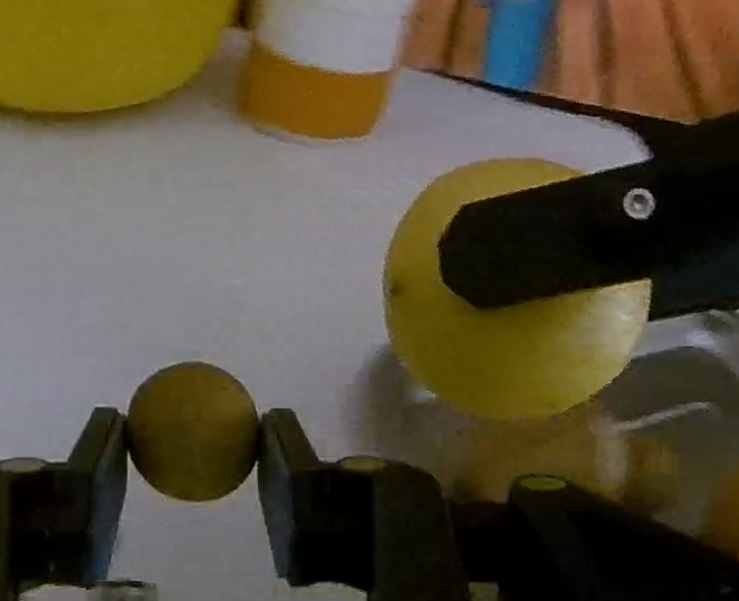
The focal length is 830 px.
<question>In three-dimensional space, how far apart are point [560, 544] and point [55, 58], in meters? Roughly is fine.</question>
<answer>0.31 m</answer>
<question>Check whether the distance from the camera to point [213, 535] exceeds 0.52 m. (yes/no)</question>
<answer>no</answer>
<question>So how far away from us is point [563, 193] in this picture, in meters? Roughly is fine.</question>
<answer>0.13 m</answer>
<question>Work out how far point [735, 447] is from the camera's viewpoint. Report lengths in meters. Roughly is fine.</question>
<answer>0.30 m</answer>
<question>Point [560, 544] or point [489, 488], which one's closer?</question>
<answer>point [560, 544]</answer>
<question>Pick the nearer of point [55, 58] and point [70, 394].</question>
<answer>point [70, 394]</answer>
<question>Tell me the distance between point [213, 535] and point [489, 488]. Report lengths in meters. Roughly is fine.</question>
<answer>0.08 m</answer>
